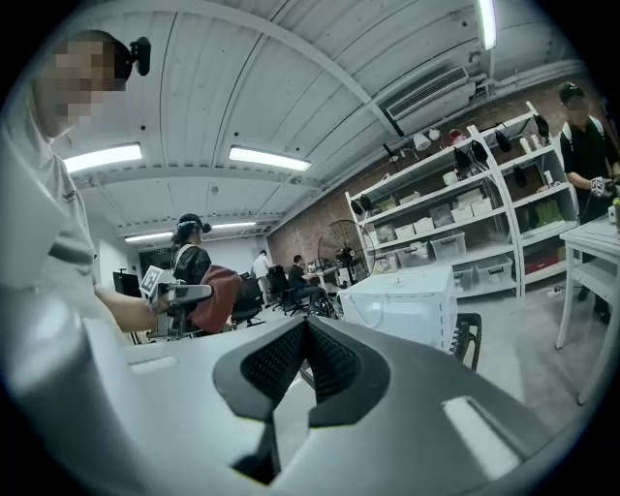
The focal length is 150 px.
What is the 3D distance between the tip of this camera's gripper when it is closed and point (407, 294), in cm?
46.4

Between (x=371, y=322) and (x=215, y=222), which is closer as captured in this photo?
(x=371, y=322)

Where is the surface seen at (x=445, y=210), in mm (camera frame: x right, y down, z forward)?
(1600, -428, 1348)

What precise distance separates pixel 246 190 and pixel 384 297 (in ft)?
10.701

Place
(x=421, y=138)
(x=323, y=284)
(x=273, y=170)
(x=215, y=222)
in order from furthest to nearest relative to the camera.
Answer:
1. (x=215, y=222)
2. (x=323, y=284)
3. (x=273, y=170)
4. (x=421, y=138)

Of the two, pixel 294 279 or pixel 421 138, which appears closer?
pixel 421 138

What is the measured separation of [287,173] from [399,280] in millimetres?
2873

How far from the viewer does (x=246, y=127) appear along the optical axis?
4.712 ft

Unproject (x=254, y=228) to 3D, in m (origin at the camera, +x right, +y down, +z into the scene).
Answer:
(-1.823, -0.598, 4.522)

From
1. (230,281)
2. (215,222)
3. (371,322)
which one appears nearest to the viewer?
(230,281)

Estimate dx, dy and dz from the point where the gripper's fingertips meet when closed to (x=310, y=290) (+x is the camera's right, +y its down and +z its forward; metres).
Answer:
(0.003, 0.826, 2.765)

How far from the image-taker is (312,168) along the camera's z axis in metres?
2.782

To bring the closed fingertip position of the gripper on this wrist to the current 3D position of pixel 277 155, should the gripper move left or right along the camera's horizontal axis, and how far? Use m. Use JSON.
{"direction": "left", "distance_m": 0.415}

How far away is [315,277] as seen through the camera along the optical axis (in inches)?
130.75

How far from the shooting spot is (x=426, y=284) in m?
0.419

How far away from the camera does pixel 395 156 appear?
1726 mm

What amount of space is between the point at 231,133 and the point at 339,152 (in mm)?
1873

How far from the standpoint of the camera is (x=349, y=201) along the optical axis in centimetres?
228.8

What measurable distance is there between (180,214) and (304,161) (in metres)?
3.162

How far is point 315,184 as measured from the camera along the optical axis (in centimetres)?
332.1

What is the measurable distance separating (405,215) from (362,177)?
119.6 centimetres

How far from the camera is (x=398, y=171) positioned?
170.3cm

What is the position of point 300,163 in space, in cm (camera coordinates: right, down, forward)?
(-14.5, -122.1, 196.2)

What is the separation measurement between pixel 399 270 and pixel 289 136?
8.135ft

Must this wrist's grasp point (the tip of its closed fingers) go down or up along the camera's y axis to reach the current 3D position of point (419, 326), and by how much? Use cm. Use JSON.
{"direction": "down", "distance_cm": 20.9}

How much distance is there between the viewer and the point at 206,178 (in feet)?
5.981
